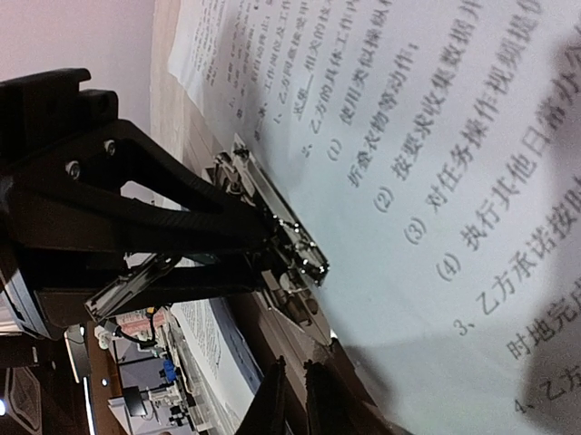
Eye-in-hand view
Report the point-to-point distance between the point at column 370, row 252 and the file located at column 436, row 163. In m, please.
0.027 metres

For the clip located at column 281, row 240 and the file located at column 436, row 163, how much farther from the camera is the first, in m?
0.050 metres

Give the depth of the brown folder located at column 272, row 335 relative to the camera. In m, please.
0.132 metres

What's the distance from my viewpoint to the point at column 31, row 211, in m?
0.063 metres

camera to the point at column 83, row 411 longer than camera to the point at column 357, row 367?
Yes

